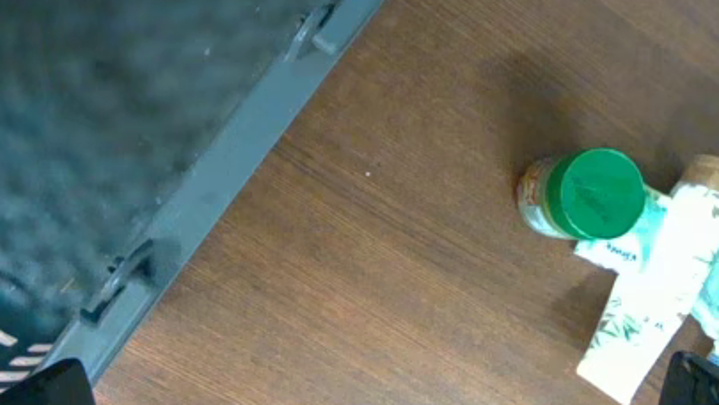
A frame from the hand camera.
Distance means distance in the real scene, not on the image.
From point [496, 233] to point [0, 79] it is 39 cm.
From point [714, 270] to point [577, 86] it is 19 cm.
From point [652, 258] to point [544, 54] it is 19 cm.
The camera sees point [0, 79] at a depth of 41 cm.
